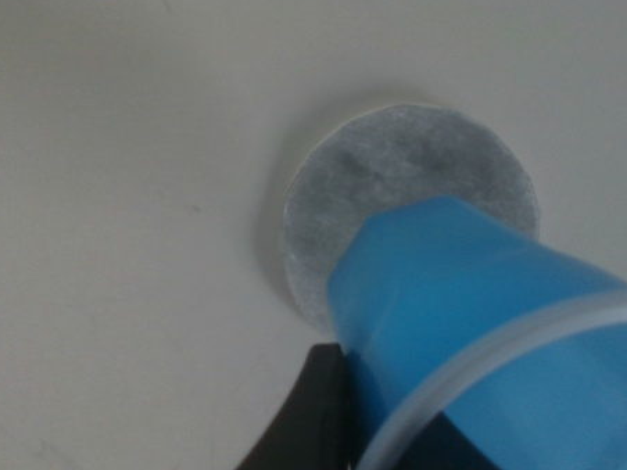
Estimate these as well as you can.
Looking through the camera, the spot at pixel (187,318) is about 22 centimetres away.
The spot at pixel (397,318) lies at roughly 17 centimetres from the camera.
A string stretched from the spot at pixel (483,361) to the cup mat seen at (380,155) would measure 8 centimetres.
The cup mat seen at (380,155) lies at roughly 21 centimetres from the camera.
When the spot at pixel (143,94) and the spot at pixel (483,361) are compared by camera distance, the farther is the spot at pixel (143,94).
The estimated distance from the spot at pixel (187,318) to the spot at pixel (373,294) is 7 centimetres.
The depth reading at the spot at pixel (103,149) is 21 centimetres.
